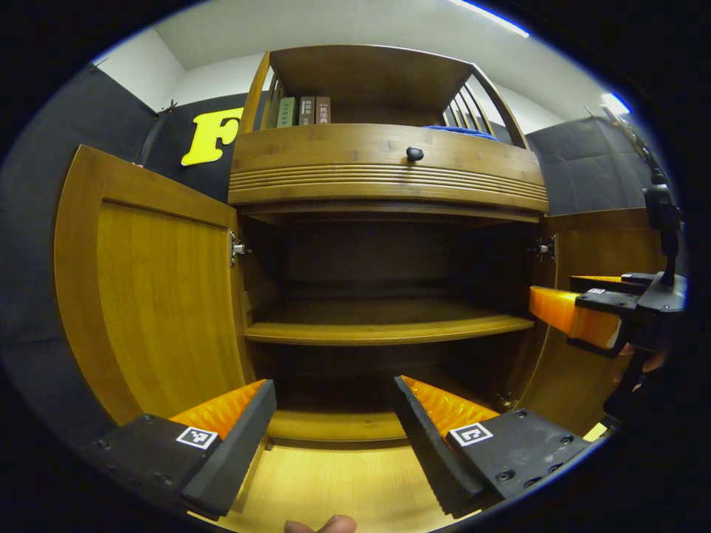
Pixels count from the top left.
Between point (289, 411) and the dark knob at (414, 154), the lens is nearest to the dark knob at (414, 154).
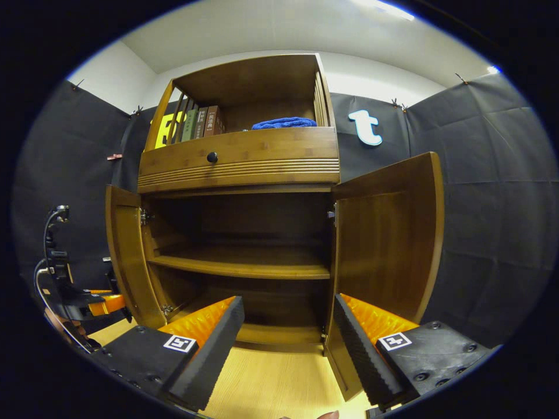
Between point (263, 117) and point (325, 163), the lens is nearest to point (325, 163).
